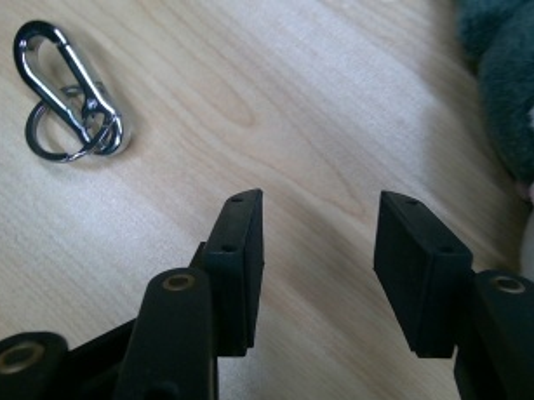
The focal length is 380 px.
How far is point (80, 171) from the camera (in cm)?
13.0
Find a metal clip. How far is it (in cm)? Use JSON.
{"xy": [94, 120], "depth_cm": 12.5}
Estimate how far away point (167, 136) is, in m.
0.130
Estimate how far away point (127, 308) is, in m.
0.125
